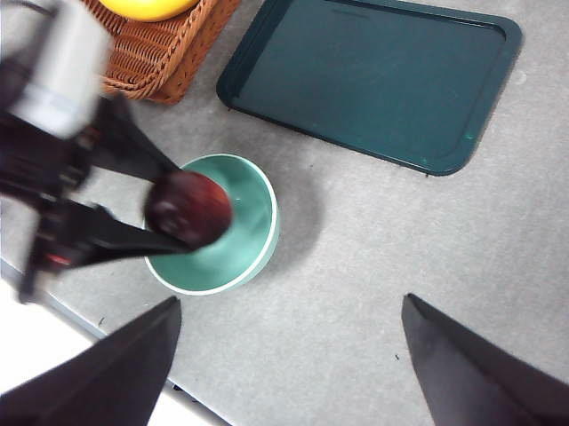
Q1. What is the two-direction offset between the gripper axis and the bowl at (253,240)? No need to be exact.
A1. Left 3 centimeters, down 8 centimeters

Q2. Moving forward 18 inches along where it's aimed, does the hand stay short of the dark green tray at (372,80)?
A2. Nope

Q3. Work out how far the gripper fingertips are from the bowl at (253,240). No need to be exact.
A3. roughly 24 centimeters

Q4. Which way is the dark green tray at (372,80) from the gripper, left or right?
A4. right

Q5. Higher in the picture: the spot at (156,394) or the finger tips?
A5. The finger tips

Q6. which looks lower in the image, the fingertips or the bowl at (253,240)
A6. The fingertips

